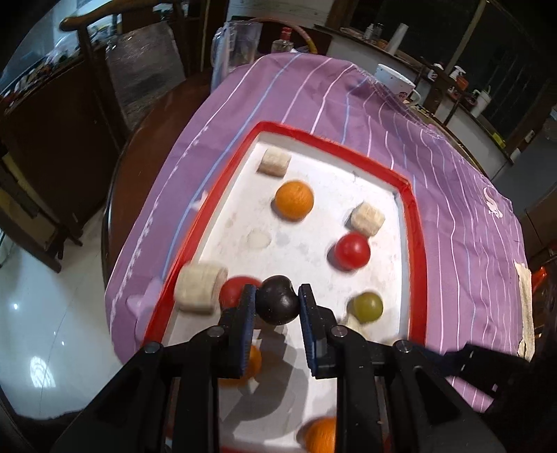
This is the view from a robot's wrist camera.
Compute the norm of the vector from the purple striped cloth at pixel (452, 209) to the dark round fruit at pixel (279, 304). Round it.
35 cm
How far is the white mug at pixel (394, 78) to the red-rimmed white tray at pixel (415, 244)? Round it.
39 cm
Tell me how far into the scene the red ball at pixel (235, 290) sits, measured from the camera. Round it.
13 cm
The purple striped cloth at pixel (452, 209) and the red-rimmed white tray at pixel (415, 244): which is further from the camera?
the purple striped cloth
How far from the red ball at pixel (235, 290) is the green ball at pixel (366, 306)? Round it.
10 cm
What's the z-distance of the dark round fruit at pixel (279, 304) from the camera? Round it.
11 cm
